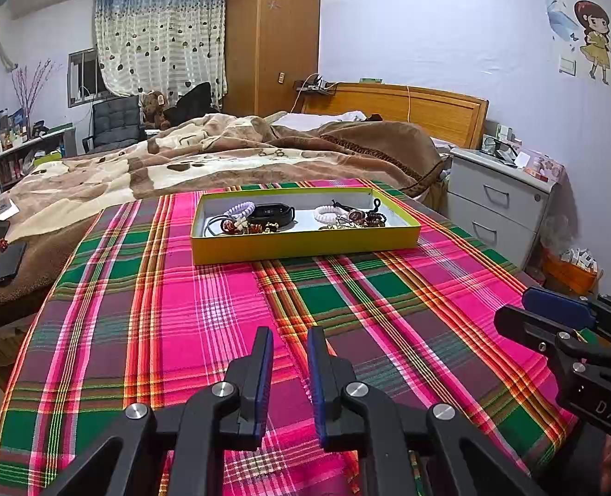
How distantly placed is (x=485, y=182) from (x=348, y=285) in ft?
2.773

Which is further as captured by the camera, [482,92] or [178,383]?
[482,92]

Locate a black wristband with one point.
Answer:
(273, 212)

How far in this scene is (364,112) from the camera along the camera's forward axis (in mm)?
1664

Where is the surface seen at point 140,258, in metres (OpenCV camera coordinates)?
(-0.197, 0.011, 0.298)

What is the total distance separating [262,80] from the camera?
73.47 inches

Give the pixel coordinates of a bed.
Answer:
[213, 154]

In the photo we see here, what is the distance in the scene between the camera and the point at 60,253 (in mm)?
405

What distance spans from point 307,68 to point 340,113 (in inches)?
23.26

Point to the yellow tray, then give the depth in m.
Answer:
(305, 244), 0.314 m

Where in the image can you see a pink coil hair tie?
(325,213)

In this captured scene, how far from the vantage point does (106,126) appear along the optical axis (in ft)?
6.092

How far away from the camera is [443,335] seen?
0.728ft

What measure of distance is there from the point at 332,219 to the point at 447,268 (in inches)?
6.70

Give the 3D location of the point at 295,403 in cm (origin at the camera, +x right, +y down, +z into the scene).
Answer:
(-0.6, 10.0, 16.3)

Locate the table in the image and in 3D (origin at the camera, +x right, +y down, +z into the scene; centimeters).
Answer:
(213, 307), at (-8.1, 5.2, 23.8)

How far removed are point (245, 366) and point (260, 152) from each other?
111.3 centimetres

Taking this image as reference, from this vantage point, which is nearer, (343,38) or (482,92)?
(482,92)

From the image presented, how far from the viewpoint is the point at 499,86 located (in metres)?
0.978

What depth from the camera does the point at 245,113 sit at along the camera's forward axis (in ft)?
6.901

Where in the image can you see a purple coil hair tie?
[239, 208]

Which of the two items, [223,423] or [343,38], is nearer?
[223,423]

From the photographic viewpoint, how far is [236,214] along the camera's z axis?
400 millimetres
